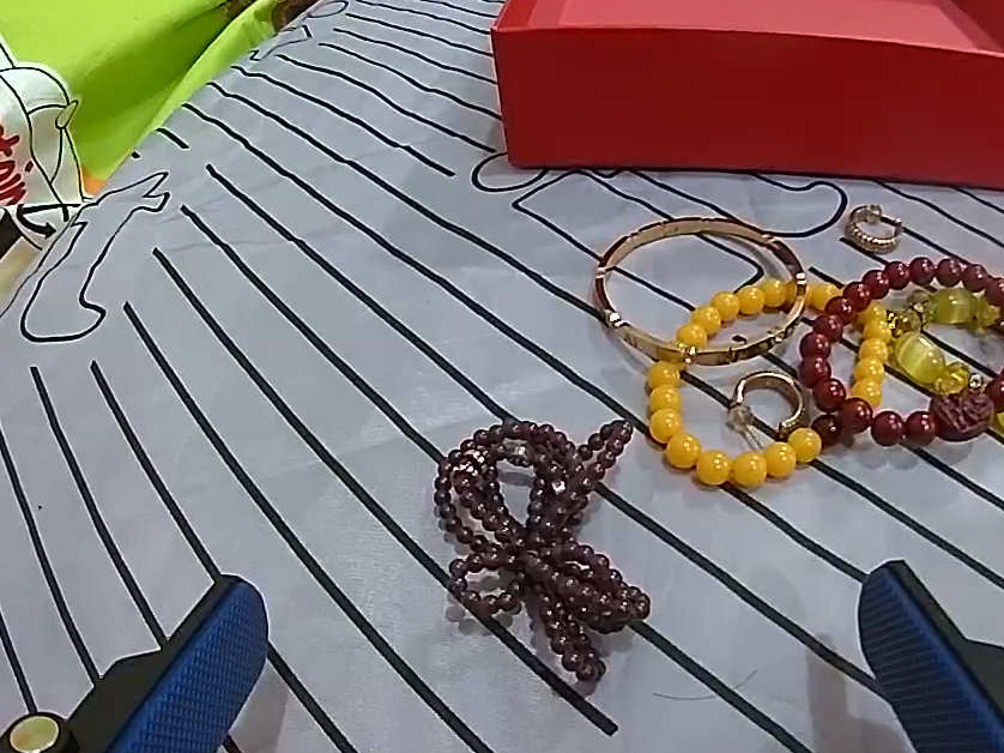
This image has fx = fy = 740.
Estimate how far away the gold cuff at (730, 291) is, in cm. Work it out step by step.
Real span: about 5.6 cm
Opposite edges: (592, 291), (806, 291)
Span in the image = 806 - 592 = 214 px
Distance from the camera = focal length * real span / span in the image = 740 * 5.6 / 214 = 19.4 cm
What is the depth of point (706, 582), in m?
0.137
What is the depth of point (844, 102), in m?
0.202
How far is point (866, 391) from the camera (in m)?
0.161
